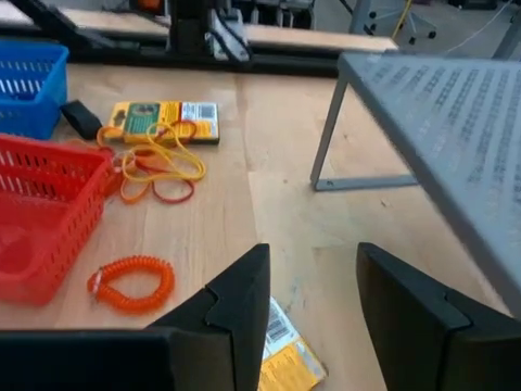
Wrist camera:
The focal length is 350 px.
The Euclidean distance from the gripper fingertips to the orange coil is 8 inches.
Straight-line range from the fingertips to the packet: 6 inches.
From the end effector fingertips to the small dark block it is 13 inches.
